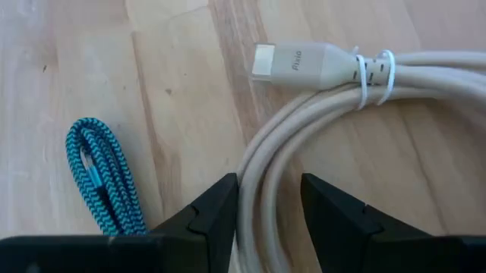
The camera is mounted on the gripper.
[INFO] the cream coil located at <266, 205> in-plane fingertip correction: left 0.2 cm and down 0.3 cm
